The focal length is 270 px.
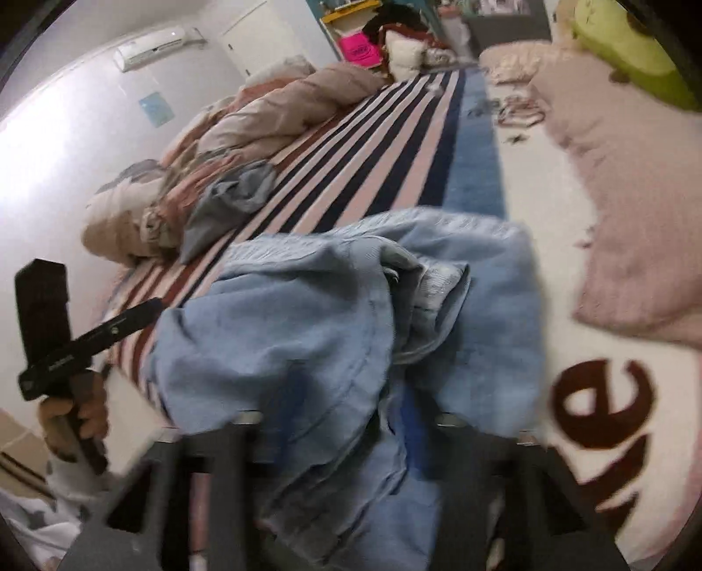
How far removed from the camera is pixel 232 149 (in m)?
0.71

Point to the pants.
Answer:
[308, 333]

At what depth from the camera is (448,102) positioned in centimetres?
51.1

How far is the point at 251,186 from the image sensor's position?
500mm

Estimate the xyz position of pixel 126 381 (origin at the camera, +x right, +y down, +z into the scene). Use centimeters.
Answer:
(-45.0, 16.9, 40.2)

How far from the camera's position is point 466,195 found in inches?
10.20

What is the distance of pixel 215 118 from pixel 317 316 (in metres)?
0.98

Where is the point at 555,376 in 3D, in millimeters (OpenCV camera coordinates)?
(124, 46, 119)

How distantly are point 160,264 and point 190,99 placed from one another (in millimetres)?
2808

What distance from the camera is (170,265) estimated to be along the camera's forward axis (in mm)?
546

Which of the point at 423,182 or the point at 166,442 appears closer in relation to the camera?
the point at 166,442

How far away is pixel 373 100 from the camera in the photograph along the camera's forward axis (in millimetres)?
811

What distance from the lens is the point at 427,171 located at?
32.7 cm

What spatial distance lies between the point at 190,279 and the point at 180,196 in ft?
0.56

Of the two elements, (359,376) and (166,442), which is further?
(359,376)

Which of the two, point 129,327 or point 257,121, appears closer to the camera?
point 129,327

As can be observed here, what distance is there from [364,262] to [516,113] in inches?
20.01

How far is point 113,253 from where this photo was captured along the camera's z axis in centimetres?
60.1
